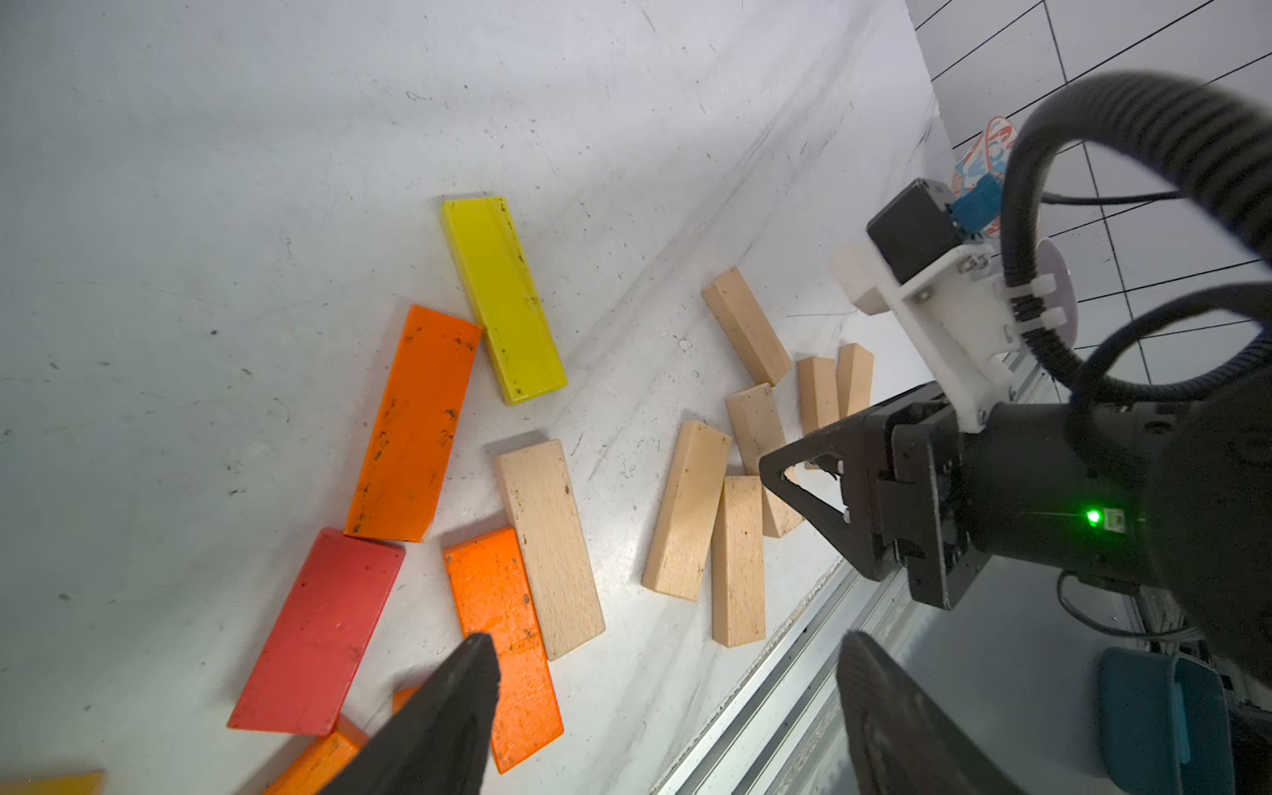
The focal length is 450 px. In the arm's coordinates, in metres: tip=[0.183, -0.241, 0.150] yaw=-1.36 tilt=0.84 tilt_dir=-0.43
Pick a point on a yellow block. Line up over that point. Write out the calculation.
Yellow block: at (483, 238)
Going straight down, the gripper lands at: (506, 567)
Error right in the image ≈ -0.018 m
Error up in the image ≈ 0.137 m
Image right, in the arm's axes = (cos(yaw), sin(yaw)) = (cos(-1.36), sin(-1.36)) = (0.209, -0.978)
Image up, in the arm's axes = (-sin(yaw), cos(yaw)) = (0.978, 0.209)
Move = error right × image right + error up × image up = -0.018 × (0.209, -0.978) + 0.137 × (0.978, 0.209) = (0.130, 0.046) m
Goal = tip + move = (0.183, -0.241) + (0.130, 0.046) = (0.313, -0.195) m
Distance to move = √(0.130² + 0.046²) = 0.138 m
Lined up before the move (within 0.02 m)? 0.138 ≥ 0.02, so no
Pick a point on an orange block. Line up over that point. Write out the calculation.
Orange block: at (483, 564)
Going straight down, the gripper lands at: (506, 567)
Error right in the image ≈ -0.010 m
Error up in the image ≈ 0.002 m
Image right, in the arm's axes = (cos(yaw), sin(yaw)) = (cos(-1.36), sin(-1.36)) = (0.209, -0.978)
Image up, in the arm's axes = (-sin(yaw), cos(yaw)) = (0.978, 0.209)
Move = error right × image right + error up × image up = -0.010 × (0.209, -0.978) + 0.002 × (0.978, 0.209) = (0.000, 0.010) m
Goal = tip + move = (0.183, -0.241) + (0.000, 0.010) = (0.183, -0.231) m
Distance to move = √(0.000² + 0.010²) = 0.010 m
Lined up before the move (within 0.02 m)? 0.010 < 0.02, so yes
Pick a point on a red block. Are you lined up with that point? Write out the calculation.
Red block: at (320, 636)
Going straight down, the gripper lands at: (506, 567)
Error right in the image ≈ -0.064 m
Error up in the image ≈ -0.016 m
Image right, in the arm's axes = (cos(yaw), sin(yaw)) = (cos(-1.36), sin(-1.36)) = (0.209, -0.978)
Image up, in the arm's axes = (-sin(yaw), cos(yaw)) = (0.978, 0.209)
Move = error right × image right + error up × image up = -0.064 × (0.209, -0.978) + (-0.016) × (0.978, 0.209) = (-0.029, 0.059) m
Goal = tip + move = (0.183, -0.241) + (-0.029, 0.059) = (0.154, -0.182) m
Distance to move = √((-0.029)² + 0.059²) = 0.066 m
Lined up (within 0.02 m)? 0.066 ≥ 0.02, so no
